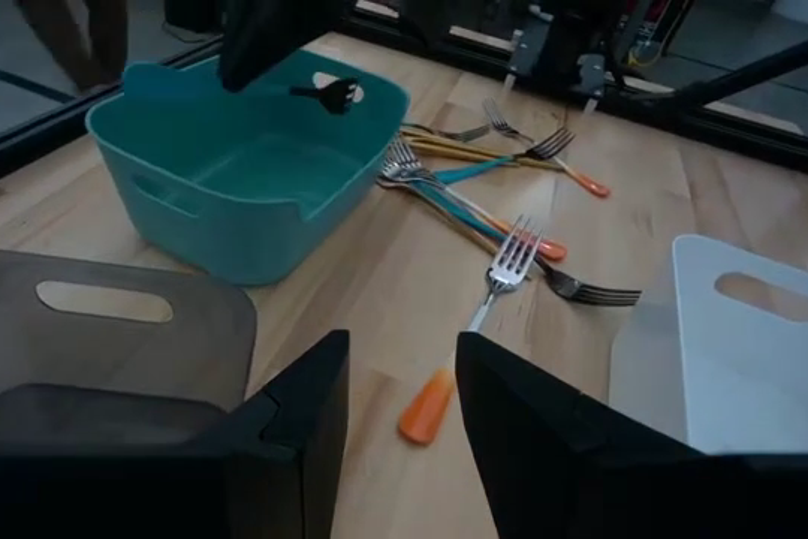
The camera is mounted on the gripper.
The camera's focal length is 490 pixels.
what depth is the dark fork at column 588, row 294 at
34.8 centimeters
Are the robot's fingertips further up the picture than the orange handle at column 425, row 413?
yes
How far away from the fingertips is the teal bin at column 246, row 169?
32.6 centimeters
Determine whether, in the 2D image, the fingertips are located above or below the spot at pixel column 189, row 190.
below
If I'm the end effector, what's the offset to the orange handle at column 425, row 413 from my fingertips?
2.1 centimeters right / 10.5 centimeters down / 12.5 centimeters forward
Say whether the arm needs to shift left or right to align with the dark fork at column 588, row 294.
right
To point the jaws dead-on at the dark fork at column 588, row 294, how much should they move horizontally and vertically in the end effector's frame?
14.9 centimeters right / 7.7 centimeters down
